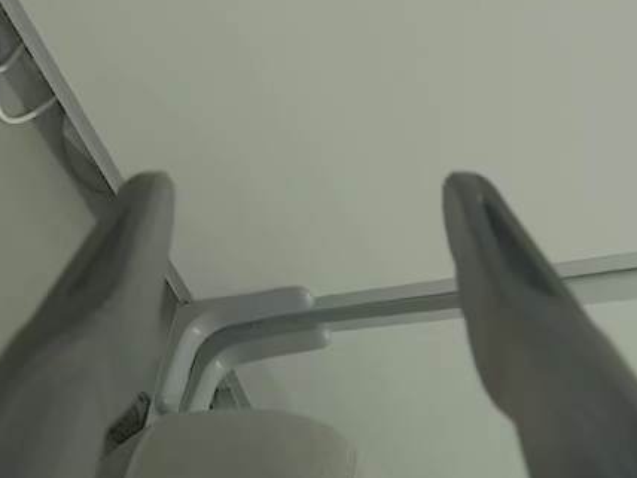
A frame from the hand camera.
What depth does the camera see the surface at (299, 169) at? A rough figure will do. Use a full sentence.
In camera coordinates, the surface at (299, 169) has a depth of 83 centimetres.
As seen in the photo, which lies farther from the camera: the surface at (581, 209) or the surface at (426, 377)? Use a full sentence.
Comparing the surface at (426, 377) and the surface at (581, 209), the more distant object is the surface at (426, 377).
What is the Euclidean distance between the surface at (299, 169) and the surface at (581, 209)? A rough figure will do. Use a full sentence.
The Euclidean distance from the surface at (299, 169) to the surface at (581, 209) measures 33 centimetres.
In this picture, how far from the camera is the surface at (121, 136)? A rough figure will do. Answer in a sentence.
The distance from the camera to the surface at (121, 136) comes out to 83 centimetres.
